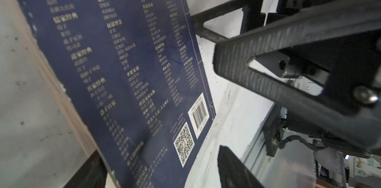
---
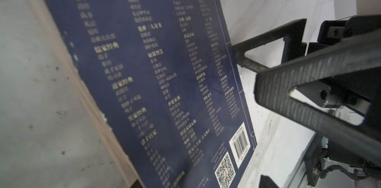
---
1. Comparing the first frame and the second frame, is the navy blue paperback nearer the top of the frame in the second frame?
No
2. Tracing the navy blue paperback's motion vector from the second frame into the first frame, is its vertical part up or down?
Up
